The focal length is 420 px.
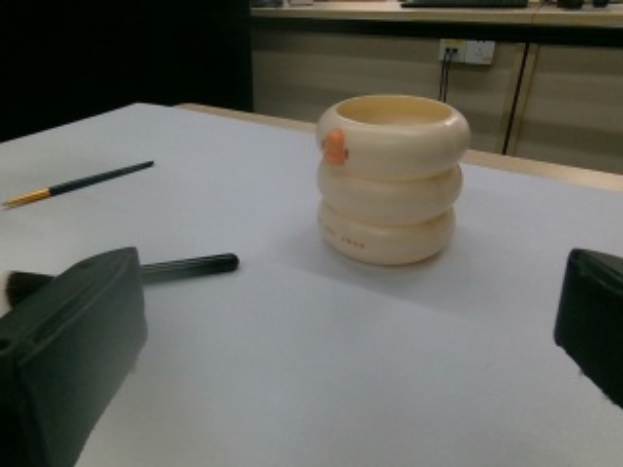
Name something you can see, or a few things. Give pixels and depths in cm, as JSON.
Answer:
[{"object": "cup", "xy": [390, 179], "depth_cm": 26.0}, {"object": "makeup brush", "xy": [180, 265], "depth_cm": 28.7}]

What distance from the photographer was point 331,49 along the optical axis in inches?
63.67

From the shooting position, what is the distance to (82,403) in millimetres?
66

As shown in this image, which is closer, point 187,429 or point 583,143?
point 187,429

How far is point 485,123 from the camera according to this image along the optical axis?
147.1 centimetres

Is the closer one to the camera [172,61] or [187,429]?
[187,429]

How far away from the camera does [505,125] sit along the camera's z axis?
1.443 metres

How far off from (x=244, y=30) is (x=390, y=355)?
4.534 ft

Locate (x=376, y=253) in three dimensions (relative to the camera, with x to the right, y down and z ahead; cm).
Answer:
(4.4, 1.4, 28.5)

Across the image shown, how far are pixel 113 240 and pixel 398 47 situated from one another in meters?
1.410

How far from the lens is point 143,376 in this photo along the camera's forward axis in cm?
22.0

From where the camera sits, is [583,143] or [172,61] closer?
[172,61]

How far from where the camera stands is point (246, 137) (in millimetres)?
546

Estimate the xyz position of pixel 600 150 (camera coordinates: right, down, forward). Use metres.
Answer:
(0.916, -0.262, 1.329)

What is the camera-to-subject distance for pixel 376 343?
236 millimetres

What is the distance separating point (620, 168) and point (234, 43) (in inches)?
50.49

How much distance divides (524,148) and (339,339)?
144.6 cm

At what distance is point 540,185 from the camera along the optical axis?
1.326ft
